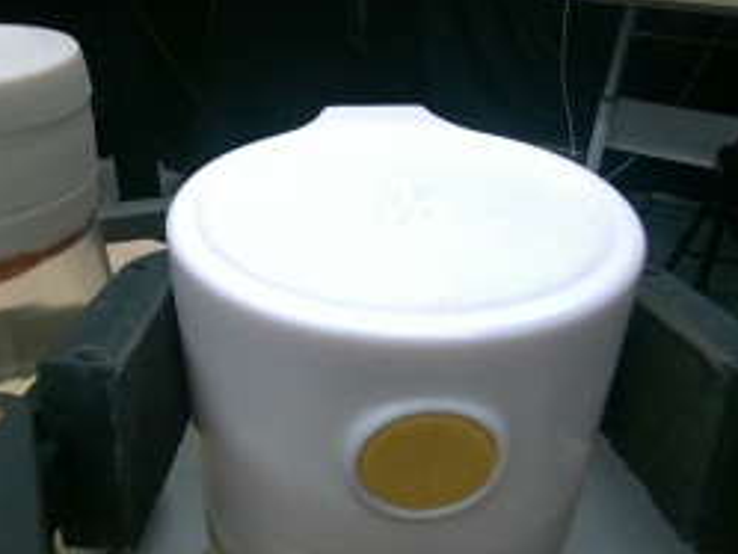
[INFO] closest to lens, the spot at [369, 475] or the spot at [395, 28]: The spot at [369, 475]
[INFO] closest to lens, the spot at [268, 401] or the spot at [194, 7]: The spot at [268, 401]
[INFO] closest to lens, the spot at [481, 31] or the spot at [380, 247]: The spot at [380, 247]
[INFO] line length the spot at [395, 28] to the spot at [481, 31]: 33.2 cm
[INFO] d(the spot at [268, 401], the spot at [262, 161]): 3.6 cm
